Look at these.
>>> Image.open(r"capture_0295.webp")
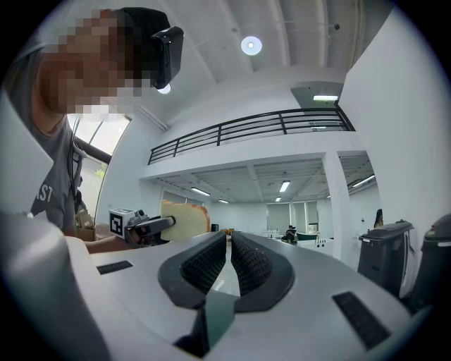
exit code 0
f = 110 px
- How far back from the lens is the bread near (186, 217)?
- That's 0.9 feet.
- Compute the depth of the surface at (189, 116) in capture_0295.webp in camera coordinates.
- 11.8 feet or so.
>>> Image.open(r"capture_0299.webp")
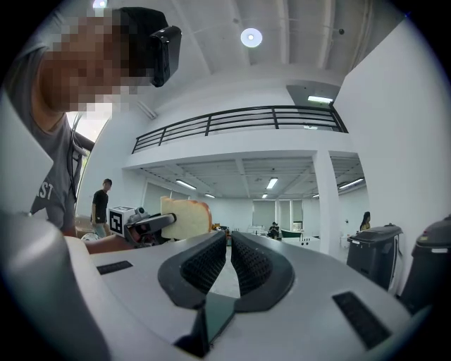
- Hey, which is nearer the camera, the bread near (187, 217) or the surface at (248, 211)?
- That would be the bread near (187, 217).
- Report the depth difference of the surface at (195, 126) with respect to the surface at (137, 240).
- About 7.6 feet further away.
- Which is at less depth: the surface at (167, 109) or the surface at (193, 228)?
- the surface at (193, 228)
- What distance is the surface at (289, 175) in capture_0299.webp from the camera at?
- About 10.5 feet from the camera.
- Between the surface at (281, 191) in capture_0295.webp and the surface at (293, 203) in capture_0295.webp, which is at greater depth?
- The surface at (293, 203) in capture_0295.webp sits farther back.
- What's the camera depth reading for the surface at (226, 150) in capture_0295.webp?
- About 7.0 feet.
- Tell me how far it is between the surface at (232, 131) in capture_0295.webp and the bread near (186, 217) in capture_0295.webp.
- Just about 8.5 feet.
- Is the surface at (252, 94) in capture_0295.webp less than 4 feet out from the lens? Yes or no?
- no
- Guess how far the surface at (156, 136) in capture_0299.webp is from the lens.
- It's roughly 9.4 feet from the lens.
